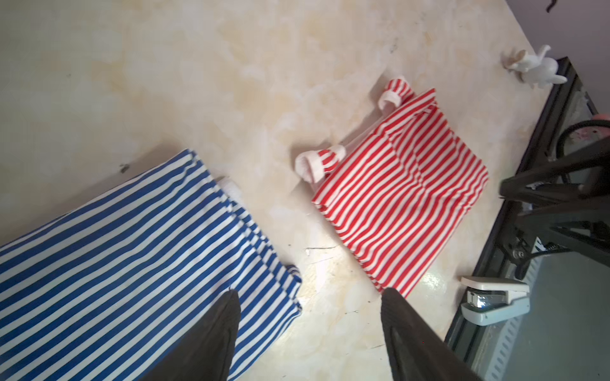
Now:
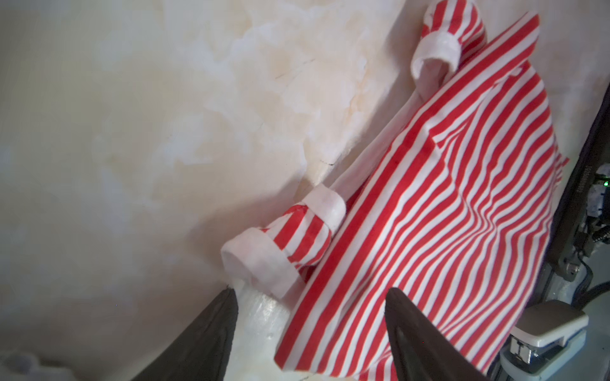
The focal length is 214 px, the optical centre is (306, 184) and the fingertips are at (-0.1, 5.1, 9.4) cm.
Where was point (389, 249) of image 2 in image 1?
[364, 174]
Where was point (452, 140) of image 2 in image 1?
[398, 137]
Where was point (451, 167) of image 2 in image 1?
[396, 149]
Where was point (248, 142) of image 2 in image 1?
[309, 126]
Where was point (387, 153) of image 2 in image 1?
[365, 136]
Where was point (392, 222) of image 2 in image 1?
[365, 160]
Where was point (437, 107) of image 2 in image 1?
[388, 120]
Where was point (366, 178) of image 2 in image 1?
[356, 145]
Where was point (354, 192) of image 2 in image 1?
[351, 151]
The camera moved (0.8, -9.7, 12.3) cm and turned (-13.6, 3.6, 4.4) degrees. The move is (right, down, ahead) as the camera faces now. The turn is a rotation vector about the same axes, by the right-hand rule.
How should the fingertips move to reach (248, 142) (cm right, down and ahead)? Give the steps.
Match in image 1: (309, 126)
Lens distortion: small, but non-square pixels can throw off triangulation
Depth ≈ 9.4 cm
Right of the camera ≈ -2.5 cm
Down from the camera ≈ -1.7 cm
From the fingertips = (right, down, depth) − fingertips = (-2.5, -1.7, 9.4) − (-0.1, 5.1, 9.4) = (-2.4, -6.8, 0.0) cm
Between the fingers? no
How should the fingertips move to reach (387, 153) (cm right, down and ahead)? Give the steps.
Match in image 1: (365, 136)
Lens distortion: small, but non-square pixels can throw off triangulation
Depth ≈ 10.9 cm
Right of the camera ≈ 4.1 cm
Down from the camera ≈ -1.4 cm
From the fingertips = (right, down, depth) − fingertips = (4.1, -1.4, 10.9) − (-0.1, 5.1, 9.4) = (4.2, -6.5, 1.5) cm
Between the fingers? no
